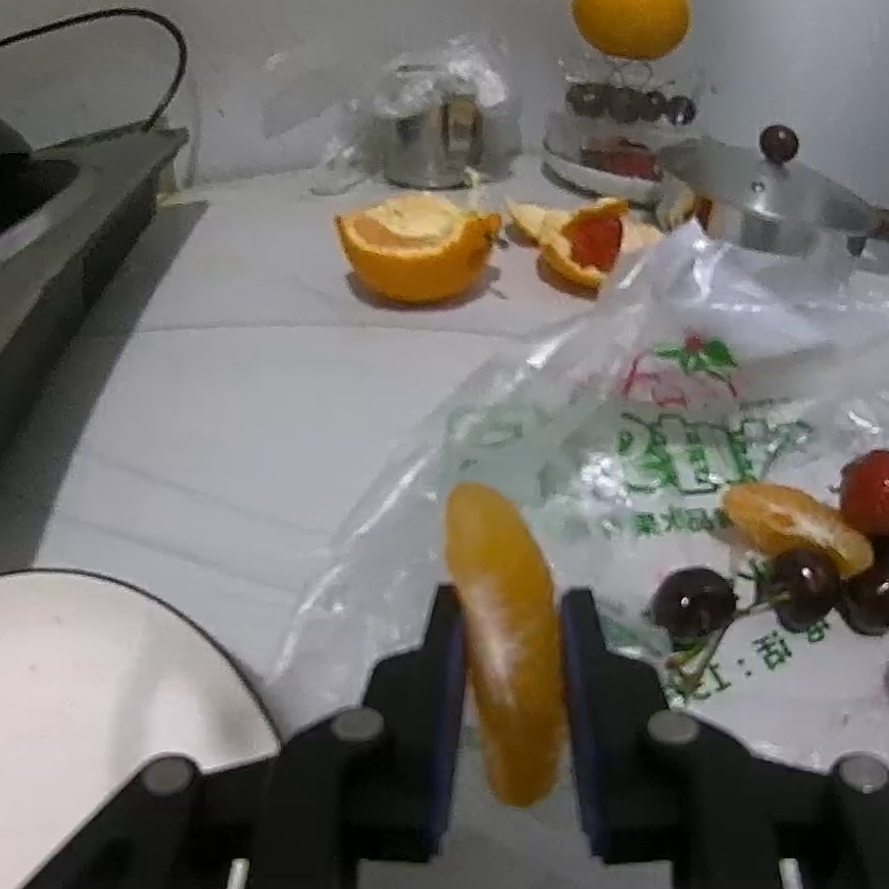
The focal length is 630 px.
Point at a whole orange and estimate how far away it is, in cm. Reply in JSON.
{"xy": [629, 6], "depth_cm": 38.4}
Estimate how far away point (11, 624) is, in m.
0.15
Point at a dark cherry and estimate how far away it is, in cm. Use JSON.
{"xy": [692, 601], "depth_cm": 18.6}
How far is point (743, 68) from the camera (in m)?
0.58
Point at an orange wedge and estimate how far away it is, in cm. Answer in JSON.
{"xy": [413, 246], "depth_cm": 31.5}
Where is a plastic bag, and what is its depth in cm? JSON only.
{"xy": [720, 365], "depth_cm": 22.7}
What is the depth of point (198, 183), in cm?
52.1
